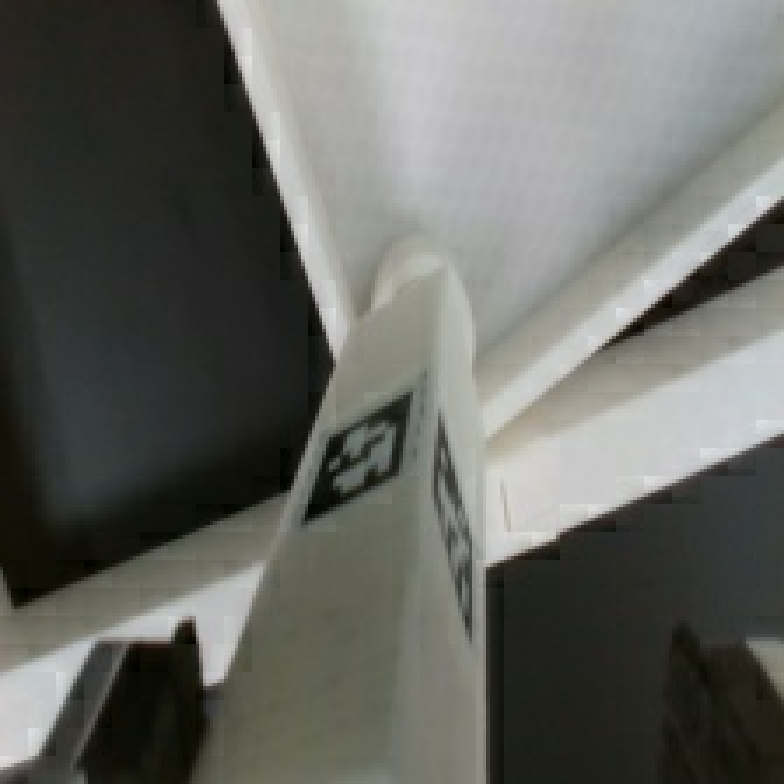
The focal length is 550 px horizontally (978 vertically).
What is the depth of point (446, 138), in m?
0.185
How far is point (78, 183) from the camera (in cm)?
18.7
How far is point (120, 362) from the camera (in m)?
0.199
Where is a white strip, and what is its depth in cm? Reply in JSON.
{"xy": [747, 180], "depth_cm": 17.0}
